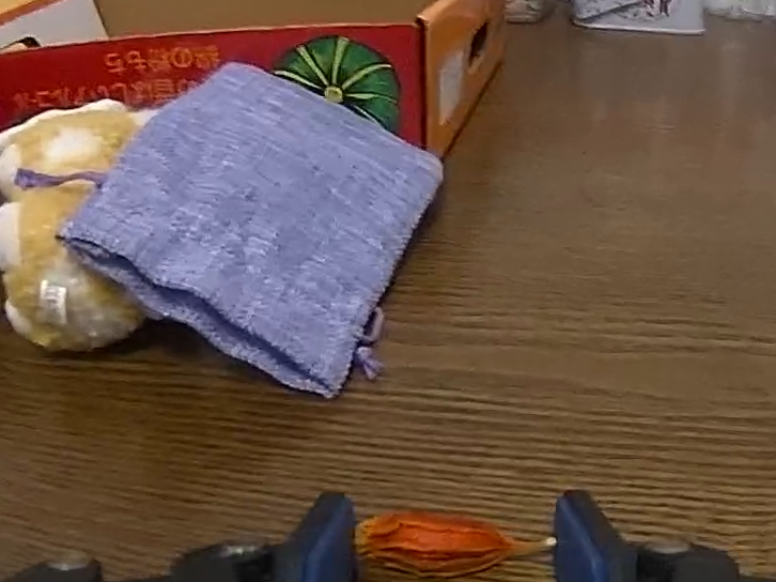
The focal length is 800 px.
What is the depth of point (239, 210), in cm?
23.1
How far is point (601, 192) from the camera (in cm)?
32.7
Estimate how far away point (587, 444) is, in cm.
19.9
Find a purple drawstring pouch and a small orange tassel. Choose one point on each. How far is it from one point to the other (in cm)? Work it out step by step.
Purple drawstring pouch: pixel (262, 205), depth ≈ 23.7 cm
Small orange tassel: pixel (438, 545), depth ≈ 15.9 cm
Gap across the image ≈ 9.8 cm
Depth gap = 23.7 - 15.9 = 7.8 cm
Straight-line distance = √(gap across the image² + depth gap²) = √(9.8² + 7.8²) = 12.5 cm
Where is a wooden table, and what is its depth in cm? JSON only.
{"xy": [775, 302], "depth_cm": 25.2}
